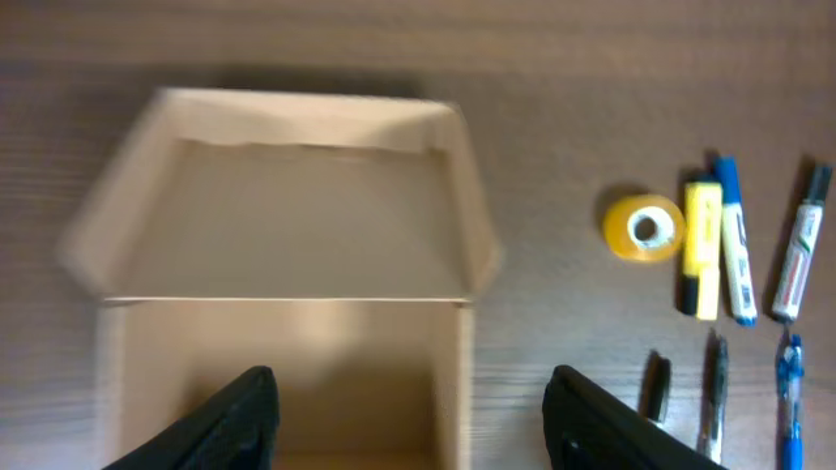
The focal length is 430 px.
Which way should I jog the tool to line it up with the yellow marker at 703,189, left or right?
Answer: Easy: right.
Please estimate how far the box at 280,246 lies ahead of the gripper tips along its pointing axis. Round it.
Answer: Approx. 6 inches.
In the left-right direction, how far is the box from the fingers? Round it.
Answer: Around 3 inches left.
how much to nudge the hand left or right for the tape roll
Round it.
Answer: 7 inches right or so.
Does the TCP fall short of the tape roll after 20 inches along its heading?
Answer: No
How far is the yellow marker at 703,189 beyond where the jaws currently end, along the gripper axis? Round it.
Answer: Close to 10 inches.
